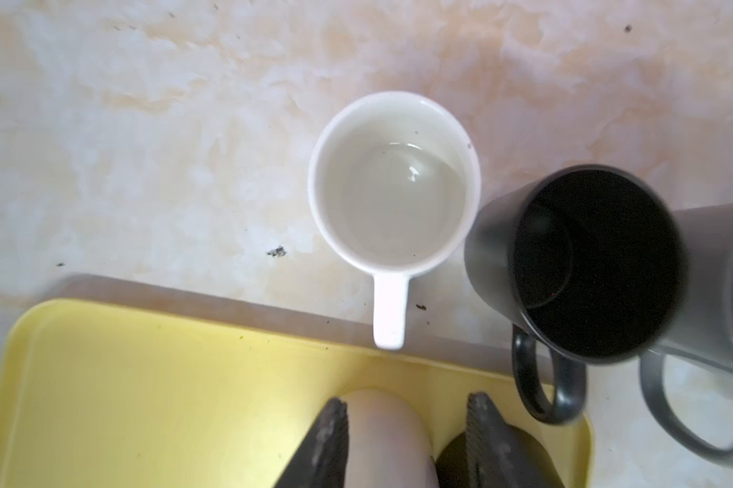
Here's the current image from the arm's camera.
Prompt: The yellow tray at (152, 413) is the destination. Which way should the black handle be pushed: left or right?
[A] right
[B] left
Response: [B] left

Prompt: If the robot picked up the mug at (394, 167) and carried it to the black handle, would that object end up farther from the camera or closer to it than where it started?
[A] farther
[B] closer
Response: [B] closer

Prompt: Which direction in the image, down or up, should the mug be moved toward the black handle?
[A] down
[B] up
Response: [A] down

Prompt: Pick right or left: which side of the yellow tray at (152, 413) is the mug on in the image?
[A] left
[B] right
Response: [B] right

